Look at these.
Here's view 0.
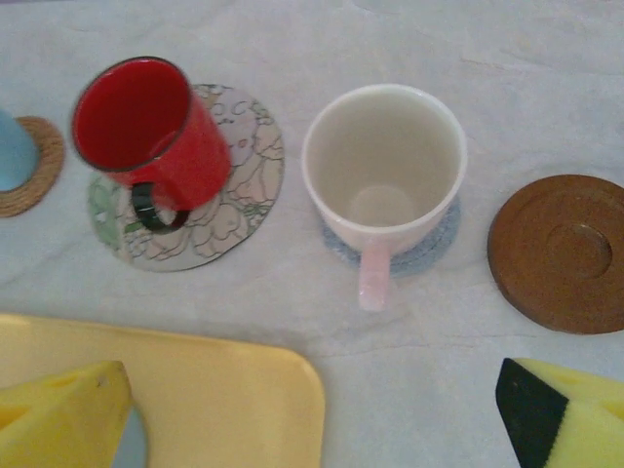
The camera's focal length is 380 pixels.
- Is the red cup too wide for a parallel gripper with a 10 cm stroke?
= No
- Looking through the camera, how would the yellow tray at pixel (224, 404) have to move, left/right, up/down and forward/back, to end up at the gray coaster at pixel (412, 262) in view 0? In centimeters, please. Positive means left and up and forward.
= [-13.4, 10.0, 0.5]
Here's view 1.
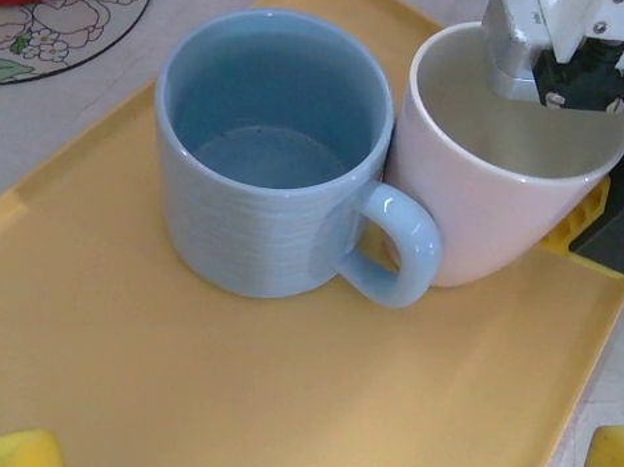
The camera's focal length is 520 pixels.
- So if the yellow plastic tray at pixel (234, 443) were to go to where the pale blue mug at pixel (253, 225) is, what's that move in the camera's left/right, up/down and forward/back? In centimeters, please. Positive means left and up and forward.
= [-1.1, 9.0, -2.7]
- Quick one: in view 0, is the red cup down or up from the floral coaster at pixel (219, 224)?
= up
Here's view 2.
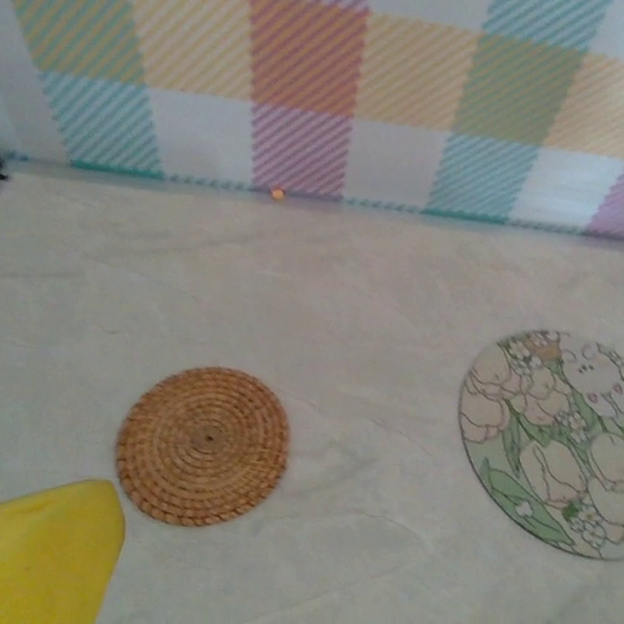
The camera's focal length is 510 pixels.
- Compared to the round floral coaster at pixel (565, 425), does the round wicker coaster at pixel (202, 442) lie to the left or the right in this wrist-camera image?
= left
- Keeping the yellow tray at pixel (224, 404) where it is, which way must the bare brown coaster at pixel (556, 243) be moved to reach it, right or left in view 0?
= left
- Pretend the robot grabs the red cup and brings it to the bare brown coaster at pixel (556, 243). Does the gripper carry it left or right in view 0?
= right
